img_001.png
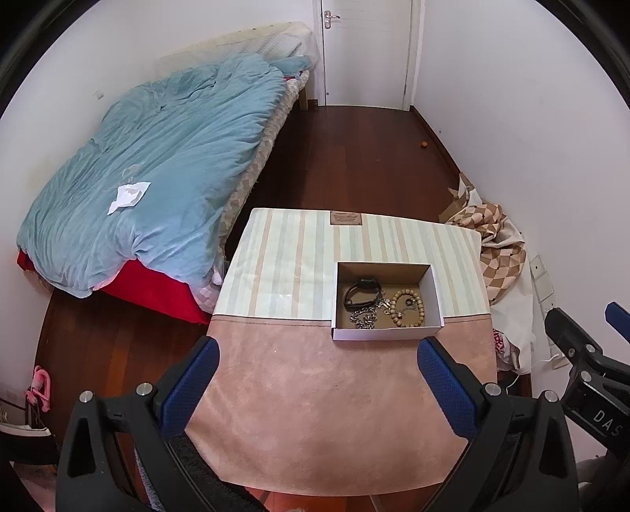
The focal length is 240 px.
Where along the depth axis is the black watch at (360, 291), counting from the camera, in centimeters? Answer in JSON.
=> {"result_cm": 45.7}
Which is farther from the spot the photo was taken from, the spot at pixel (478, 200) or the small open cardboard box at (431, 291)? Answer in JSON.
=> {"result": "spot at pixel (478, 200)"}
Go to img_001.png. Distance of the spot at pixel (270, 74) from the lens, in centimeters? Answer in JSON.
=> {"result_cm": 104.9}
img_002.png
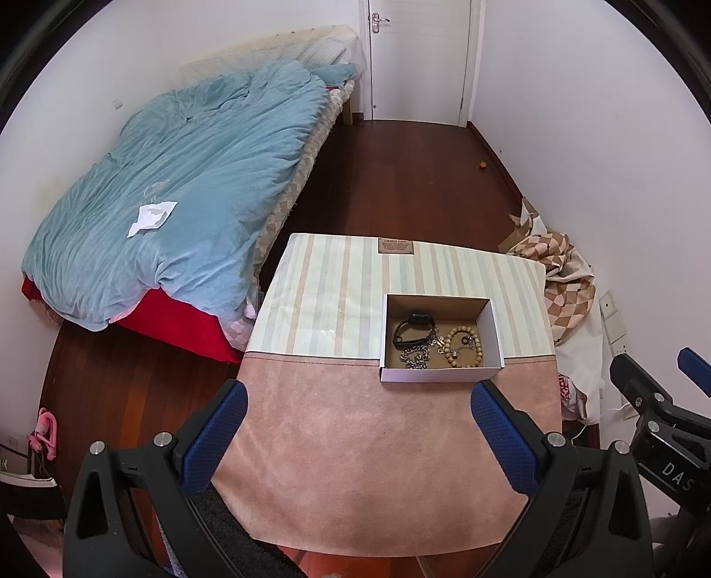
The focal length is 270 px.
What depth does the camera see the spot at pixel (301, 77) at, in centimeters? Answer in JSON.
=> {"result_cm": 108.5}
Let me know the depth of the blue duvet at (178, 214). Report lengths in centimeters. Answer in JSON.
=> {"result_cm": 43.0}
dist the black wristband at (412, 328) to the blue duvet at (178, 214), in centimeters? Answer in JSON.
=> {"result_cm": 49.7}
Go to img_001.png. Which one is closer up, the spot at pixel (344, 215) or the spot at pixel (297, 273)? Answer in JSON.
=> {"result": "spot at pixel (297, 273)"}
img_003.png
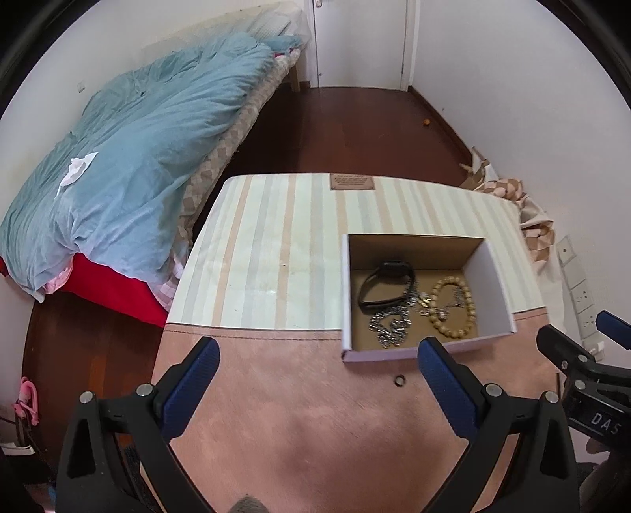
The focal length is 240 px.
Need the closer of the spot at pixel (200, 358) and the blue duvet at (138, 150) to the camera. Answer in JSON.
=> {"result": "spot at pixel (200, 358)"}
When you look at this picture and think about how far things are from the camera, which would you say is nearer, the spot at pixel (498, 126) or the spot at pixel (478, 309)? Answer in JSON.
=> {"result": "spot at pixel (478, 309)"}
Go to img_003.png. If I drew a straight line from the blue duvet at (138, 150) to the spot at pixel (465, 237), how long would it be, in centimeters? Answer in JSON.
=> {"result_cm": 48.8}
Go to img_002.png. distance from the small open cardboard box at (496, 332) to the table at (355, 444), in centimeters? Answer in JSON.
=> {"result_cm": 27.0}
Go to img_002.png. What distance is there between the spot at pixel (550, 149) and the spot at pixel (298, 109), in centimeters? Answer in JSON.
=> {"result_cm": 114.7}
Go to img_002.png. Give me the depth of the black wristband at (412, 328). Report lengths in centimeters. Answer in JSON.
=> {"result_cm": 46.1}
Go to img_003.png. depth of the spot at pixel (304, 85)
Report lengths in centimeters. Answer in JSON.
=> {"result_cm": 180.8}
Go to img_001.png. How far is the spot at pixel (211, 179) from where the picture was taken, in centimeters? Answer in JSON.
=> {"result_cm": 49.3}
